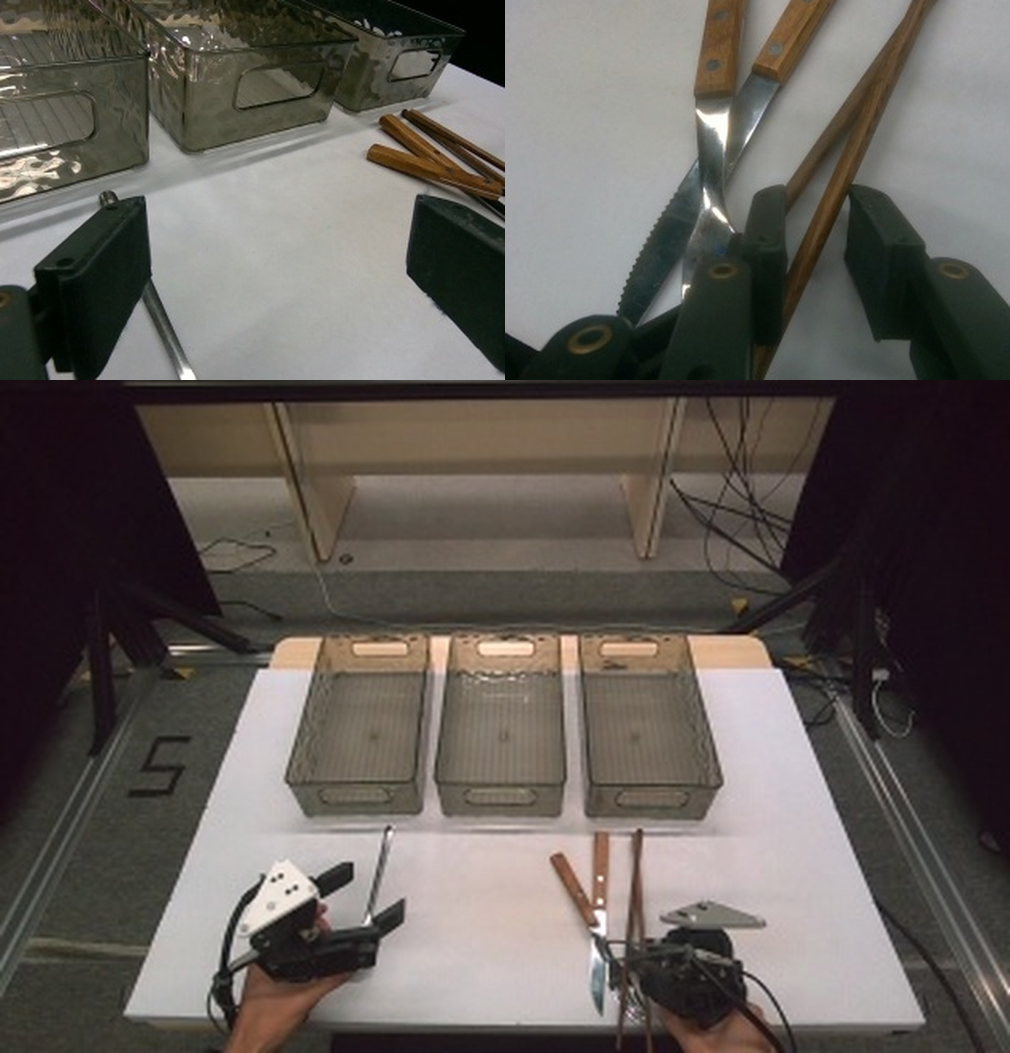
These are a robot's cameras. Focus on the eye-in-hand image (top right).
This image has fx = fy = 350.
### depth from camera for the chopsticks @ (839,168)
3.8 inches

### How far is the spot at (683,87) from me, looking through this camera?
5.8 inches

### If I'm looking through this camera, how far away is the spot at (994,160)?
4.2 inches

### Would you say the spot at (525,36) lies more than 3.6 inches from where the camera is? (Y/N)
Y

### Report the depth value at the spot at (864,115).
4.0 inches

